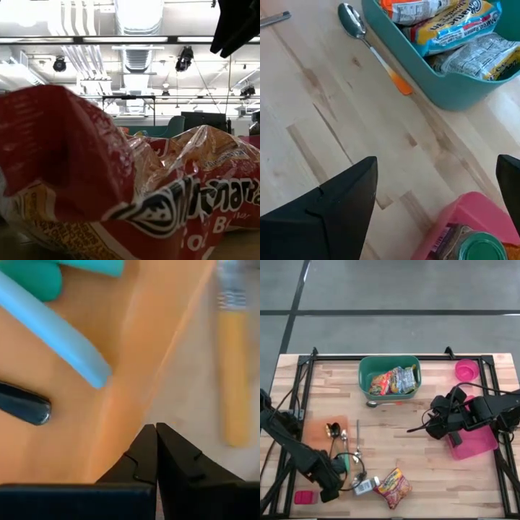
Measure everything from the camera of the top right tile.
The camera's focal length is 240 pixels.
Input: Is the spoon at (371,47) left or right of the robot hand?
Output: It's left for the spoon at (371,47).
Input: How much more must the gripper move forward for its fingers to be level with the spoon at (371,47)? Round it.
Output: 11 in forward.
